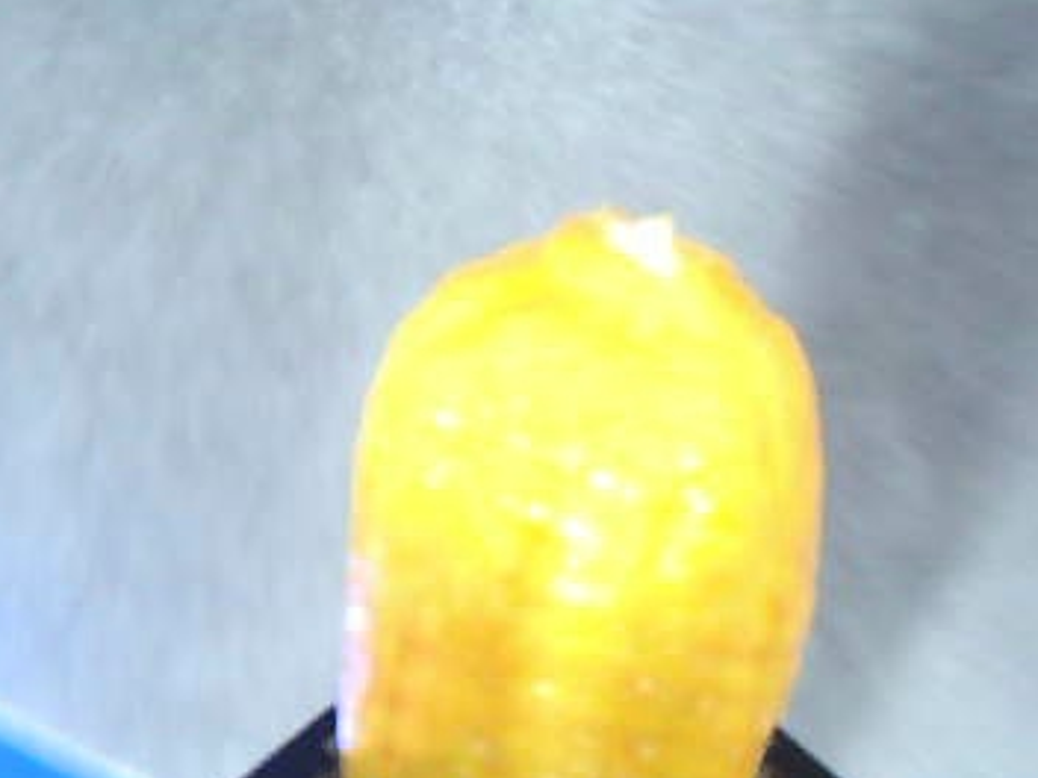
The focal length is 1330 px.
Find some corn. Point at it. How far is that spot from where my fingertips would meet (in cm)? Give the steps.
Where the fingertips would meet: pixel (553, 741), depth ≈ 13.4 cm
Corn: pixel (585, 475), depth ≈ 9.7 cm
Forward = object depth - fingertip depth = 9.7 - 13.4 = -3.7 cm
Right of the fingertips ≈ 0.2 cm
Down from the fingertips ≈ -2.7 cm
Straight-line distance = sqrt(forward^2 + right^2 + down^2) = sqrt((-3.7)^2 + 0.2^2 + (-2.7)^2) = 4.6 cm
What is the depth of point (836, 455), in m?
0.250
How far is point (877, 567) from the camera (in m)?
0.253
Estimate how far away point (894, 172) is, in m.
0.242
